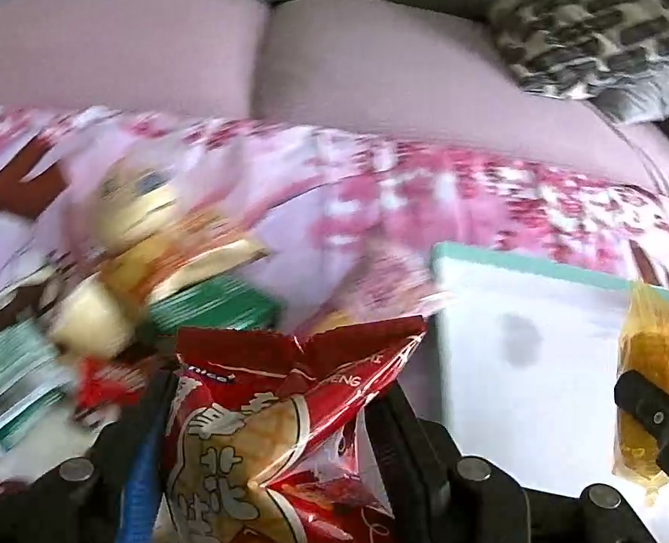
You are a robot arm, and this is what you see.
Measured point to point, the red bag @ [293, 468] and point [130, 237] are 20.4 centimeters apart.
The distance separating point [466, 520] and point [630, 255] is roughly 42.9 centimeters.
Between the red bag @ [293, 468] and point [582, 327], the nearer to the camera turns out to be the red bag @ [293, 468].
